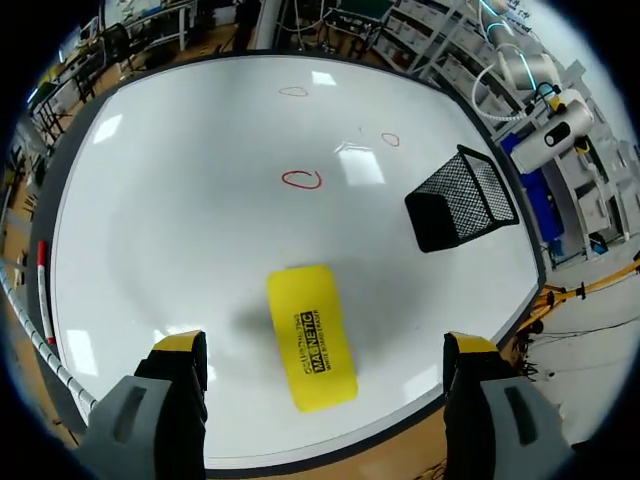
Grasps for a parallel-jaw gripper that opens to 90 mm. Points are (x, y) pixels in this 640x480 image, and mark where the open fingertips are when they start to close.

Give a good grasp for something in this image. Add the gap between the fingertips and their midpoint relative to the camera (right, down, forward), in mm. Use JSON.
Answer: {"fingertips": [[263, 348], [350, 328]], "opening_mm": 72, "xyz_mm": [-13, 74, 153]}

